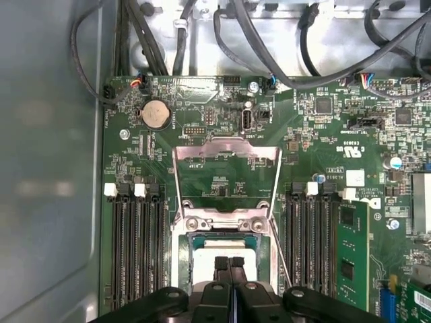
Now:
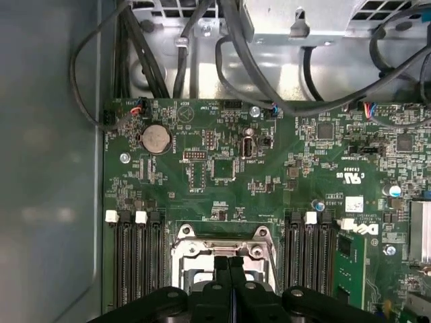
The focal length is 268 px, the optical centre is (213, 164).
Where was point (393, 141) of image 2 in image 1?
[392, 115]
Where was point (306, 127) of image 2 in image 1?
[305, 102]
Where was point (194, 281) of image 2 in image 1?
[195, 257]
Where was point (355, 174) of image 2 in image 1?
[355, 148]
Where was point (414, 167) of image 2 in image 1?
[414, 140]
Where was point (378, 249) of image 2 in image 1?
[381, 224]
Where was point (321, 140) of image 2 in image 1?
[320, 115]
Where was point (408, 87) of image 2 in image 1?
[404, 64]
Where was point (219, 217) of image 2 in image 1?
[220, 192]
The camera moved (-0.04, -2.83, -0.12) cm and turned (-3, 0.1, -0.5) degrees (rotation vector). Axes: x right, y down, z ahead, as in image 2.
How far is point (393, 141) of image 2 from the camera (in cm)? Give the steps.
In image 1: (392, 115)
Lens distortion: small
With the camera's turn undone = (392, 115) rotated by (3, -0.1, 0.5) degrees = (394, 102)
Disparity in y = 102 − 141 = -39 px
Pixels from centre = 102 − 164 = -62 px
Depth = (focal length × move down − pixels from centre × move ahead) / disparity = (268 × (-2.83) − (-62) × (-0.12)) / (-39) = (-758.44 − 7.44) / (-39) = -765.88 / (-39) = 19.6 cm
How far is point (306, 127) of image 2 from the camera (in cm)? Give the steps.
In image 1: (305, 102)
Lens distortion: small
With the camera's turn undone = (305, 102) rotated by (3, -0.1, 0.5) degrees = (306, 88)
Disparity in y = 88 − 127 = -39 px
Pixels from centre = 88 − 164 = -76 px
Depth = (focal length × move down − pixels from centre × move ahead) / disparity = (268 × (-2.83) − (-76) × (-0.12)) / (-39) = (-758.44 − 9.12) / (-39) = -767.56 / (-39) = 19.7 cm
